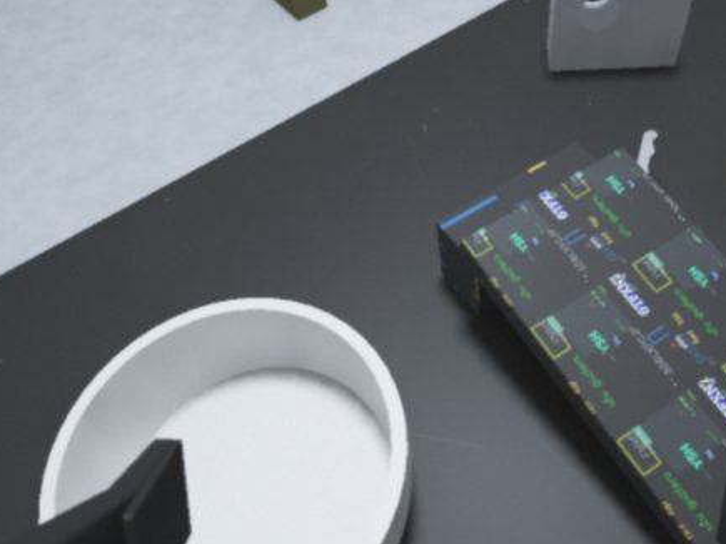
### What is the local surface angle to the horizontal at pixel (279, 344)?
around 84°

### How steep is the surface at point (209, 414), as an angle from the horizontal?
around 0°

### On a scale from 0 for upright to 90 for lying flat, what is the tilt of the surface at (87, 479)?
around 3°

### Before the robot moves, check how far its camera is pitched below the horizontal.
around 53°

